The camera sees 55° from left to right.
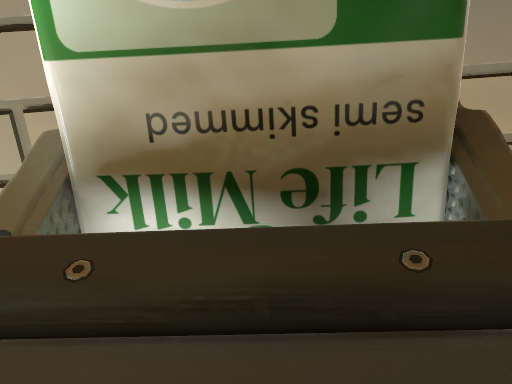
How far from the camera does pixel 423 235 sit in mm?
75

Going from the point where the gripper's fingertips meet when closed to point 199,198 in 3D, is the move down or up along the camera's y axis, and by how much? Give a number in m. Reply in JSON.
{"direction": "down", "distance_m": 0.031}

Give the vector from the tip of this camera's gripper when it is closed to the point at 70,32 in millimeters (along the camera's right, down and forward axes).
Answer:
(-40, -3, -61)

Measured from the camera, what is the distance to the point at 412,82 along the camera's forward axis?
0.334 ft

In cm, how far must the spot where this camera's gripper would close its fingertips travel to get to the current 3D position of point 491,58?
47.5

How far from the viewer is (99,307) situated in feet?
0.23

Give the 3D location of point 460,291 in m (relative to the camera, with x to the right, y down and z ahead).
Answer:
(0.028, 0.014, 0.066)

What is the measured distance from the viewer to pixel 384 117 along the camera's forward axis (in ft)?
0.34

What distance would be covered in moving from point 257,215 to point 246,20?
0.142ft

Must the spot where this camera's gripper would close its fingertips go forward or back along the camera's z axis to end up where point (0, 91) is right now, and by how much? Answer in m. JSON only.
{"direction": "forward", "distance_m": 0.354}

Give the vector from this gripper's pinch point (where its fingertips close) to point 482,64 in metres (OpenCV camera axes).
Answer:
(0.252, -0.113, 0.386)

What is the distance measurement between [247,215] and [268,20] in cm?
4.3

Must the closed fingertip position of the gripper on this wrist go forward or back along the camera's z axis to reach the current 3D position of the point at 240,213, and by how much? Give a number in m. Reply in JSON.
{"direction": "back", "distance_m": 0.047}

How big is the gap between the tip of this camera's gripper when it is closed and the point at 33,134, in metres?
0.45

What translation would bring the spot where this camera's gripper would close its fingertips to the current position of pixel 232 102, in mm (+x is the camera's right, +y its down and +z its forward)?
(-7, 11, -57)

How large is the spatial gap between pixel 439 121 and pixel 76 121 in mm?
79

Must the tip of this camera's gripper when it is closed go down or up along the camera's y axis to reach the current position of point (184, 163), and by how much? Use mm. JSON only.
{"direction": "down", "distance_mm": 23}

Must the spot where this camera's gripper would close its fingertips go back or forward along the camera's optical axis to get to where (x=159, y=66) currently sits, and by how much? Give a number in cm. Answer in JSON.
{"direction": "back", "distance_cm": 5.9}

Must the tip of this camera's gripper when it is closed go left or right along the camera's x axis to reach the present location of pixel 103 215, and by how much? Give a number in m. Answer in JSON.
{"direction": "left", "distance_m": 0.039}

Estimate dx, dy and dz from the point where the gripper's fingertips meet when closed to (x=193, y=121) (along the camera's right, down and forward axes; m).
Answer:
(-0.016, 0.015, -0.055)
